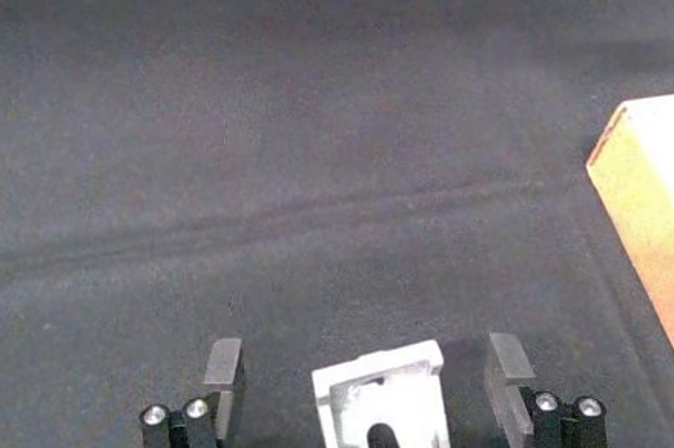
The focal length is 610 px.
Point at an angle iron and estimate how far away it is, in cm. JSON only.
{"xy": [383, 402], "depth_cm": 18.2}
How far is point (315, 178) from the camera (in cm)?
24.4
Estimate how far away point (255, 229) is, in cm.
23.1
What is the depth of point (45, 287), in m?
0.217
